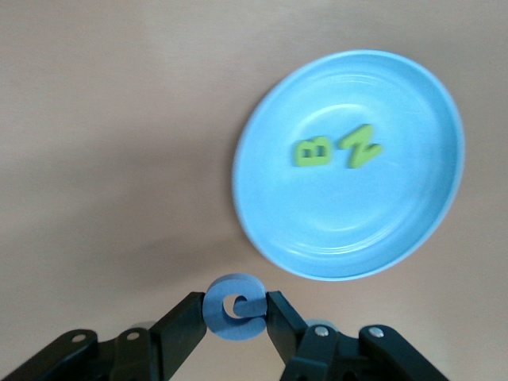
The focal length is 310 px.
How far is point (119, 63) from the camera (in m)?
0.226
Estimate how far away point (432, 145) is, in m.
0.268
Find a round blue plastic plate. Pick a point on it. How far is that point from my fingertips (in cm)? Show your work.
Where the fingertips would meet: pixel (235, 303), depth ≈ 16.4 cm
Round blue plastic plate: pixel (350, 156), depth ≈ 26.8 cm
Forward = object depth - fingertip depth = 26.8 - 16.4 = 10.4 cm
Right of the fingertips ≈ 9.3 cm
Down from the fingertips ≈ -9.0 cm
Total distance = sqrt(forward^2 + right^2 + down^2) = sqrt(10.4^2 + 9.3^2 + (-9.0)^2) = 16.6 cm
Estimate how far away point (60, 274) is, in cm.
27.0
